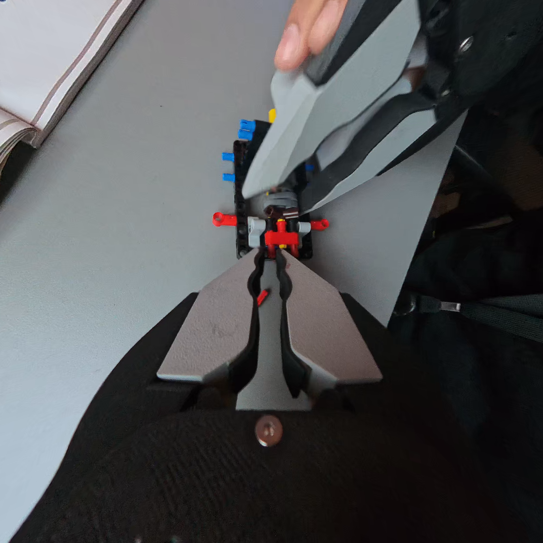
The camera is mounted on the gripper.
Of the two, the spot at pixel (400, 100) and the spot at pixel (134, 44), which is closest to the camera? Answer in JSON. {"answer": "spot at pixel (400, 100)"}
At what distance from the camera does the spot at pixel (63, 435) appear? Report lengths in inches. Answer in JSON. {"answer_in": 5.0}
So how far away from us is the red connector at pixel (281, 237) in this picture? Report lengths in inches. Answer in JSON. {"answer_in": 5.8}
Does the spot at pixel (346, 142) or the spot at pixel (509, 428) sit farther from the camera? Answer in JSON. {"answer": "spot at pixel (509, 428)"}
For my depth test, please say which of the spot at pixel (169, 278) and the spot at pixel (459, 5) is the farther object. Answer in JSON. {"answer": "spot at pixel (169, 278)"}
Any idea how far the spot at pixel (509, 428) is from the red connector at pixel (281, 237)? Report lengths in inches. Answer in JSON. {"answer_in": 8.6}
